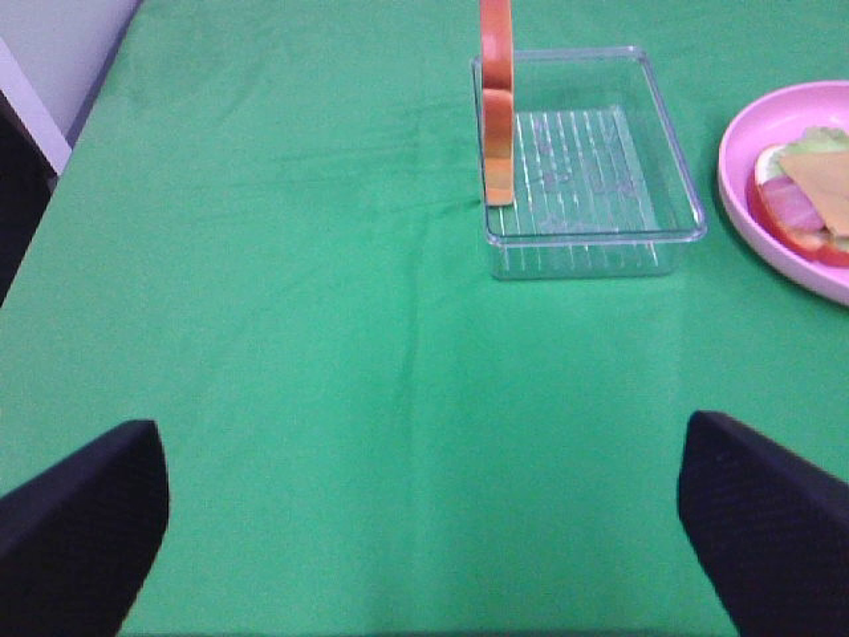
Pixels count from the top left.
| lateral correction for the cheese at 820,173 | Right. |
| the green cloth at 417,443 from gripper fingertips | 0.260 meters. |
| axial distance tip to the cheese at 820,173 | 0.333 meters. |
